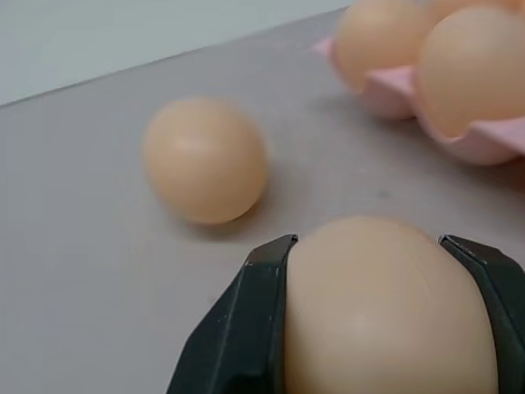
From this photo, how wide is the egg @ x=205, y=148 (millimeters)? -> 36 mm
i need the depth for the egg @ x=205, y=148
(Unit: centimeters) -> 12.4 cm
